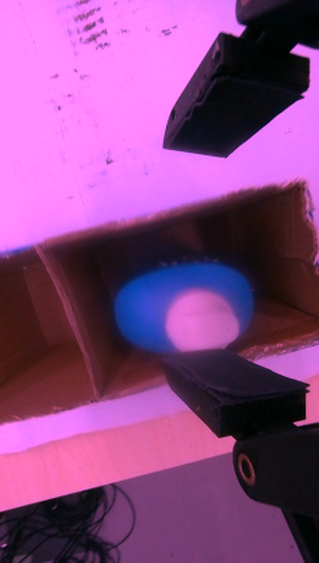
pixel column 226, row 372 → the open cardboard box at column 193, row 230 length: 251 millimetres
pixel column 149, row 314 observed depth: 157 millimetres
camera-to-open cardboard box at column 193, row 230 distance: 318 millimetres
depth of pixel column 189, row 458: 366 millimetres
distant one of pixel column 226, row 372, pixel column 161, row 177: pixel column 161, row 177
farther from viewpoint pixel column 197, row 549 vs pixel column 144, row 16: pixel column 197, row 549
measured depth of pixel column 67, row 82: 299 millimetres
